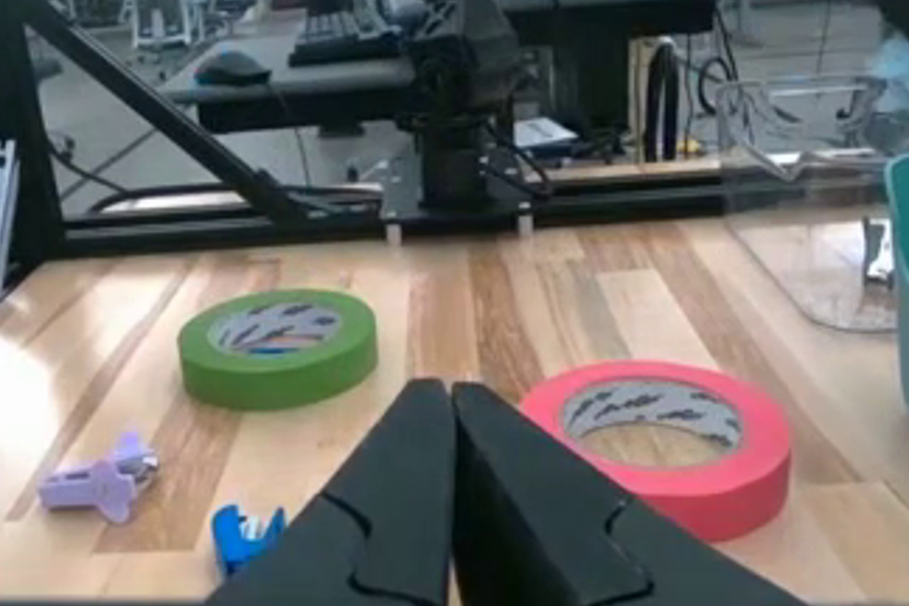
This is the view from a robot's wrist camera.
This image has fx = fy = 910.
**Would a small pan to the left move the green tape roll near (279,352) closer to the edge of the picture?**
no

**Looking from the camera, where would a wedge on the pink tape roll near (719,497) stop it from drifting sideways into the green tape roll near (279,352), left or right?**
left

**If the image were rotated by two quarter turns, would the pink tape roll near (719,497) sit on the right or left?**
left

